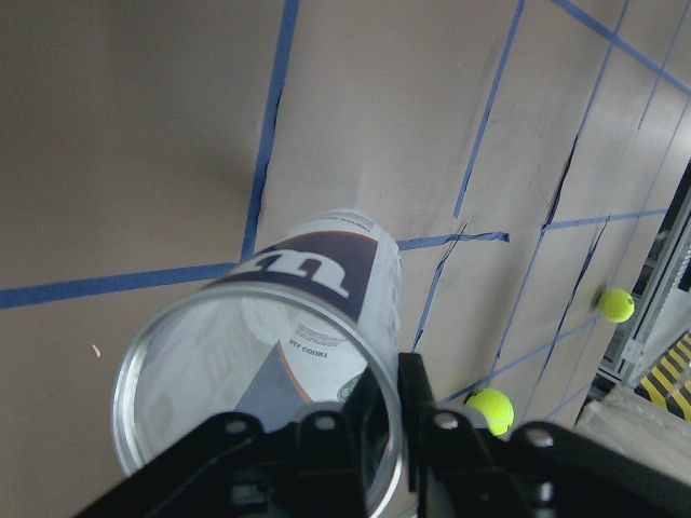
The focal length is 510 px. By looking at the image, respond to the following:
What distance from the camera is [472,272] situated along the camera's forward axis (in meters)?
0.576

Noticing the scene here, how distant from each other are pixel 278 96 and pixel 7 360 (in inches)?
7.83

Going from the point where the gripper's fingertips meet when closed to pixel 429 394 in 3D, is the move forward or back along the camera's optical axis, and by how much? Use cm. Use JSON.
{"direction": "back", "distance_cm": 3.2}

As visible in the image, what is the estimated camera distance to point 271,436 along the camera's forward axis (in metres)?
0.106

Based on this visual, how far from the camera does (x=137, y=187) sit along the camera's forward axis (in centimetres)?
25.9

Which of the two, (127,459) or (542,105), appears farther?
(542,105)

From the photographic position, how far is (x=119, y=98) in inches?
9.26

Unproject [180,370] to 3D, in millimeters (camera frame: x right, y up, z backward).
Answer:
(-63, -41, -184)

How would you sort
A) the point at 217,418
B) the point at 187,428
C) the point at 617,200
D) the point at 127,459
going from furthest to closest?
1. the point at 617,200
2. the point at 187,428
3. the point at 127,459
4. the point at 217,418

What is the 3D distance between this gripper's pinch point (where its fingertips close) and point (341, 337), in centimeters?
6.6

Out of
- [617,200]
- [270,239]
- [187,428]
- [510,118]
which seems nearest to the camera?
[187,428]

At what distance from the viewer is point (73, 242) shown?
24.7 centimetres

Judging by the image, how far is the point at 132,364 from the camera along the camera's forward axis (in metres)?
0.153

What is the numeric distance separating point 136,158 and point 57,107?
42mm

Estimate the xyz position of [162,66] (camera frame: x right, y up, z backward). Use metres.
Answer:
(-0.092, 0.092, -0.243)

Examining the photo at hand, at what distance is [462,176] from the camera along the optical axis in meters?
0.480

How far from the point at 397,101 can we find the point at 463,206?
16.5cm

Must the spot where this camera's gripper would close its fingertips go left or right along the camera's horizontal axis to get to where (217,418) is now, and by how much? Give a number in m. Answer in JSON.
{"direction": "left", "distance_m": 0.041}

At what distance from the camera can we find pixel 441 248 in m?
0.506

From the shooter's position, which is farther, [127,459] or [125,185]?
[125,185]

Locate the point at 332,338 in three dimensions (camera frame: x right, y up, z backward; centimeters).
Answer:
(-1.0, -3.7, -22.9)

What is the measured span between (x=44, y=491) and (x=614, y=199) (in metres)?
0.868

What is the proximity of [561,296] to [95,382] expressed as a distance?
0.762 m

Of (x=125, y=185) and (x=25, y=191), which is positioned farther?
(x=125, y=185)

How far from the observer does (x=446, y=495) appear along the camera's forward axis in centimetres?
8.9

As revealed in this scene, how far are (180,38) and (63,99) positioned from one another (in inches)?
2.44

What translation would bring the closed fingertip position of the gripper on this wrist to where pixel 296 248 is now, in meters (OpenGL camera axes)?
(-0.032, 0.042, -0.022)
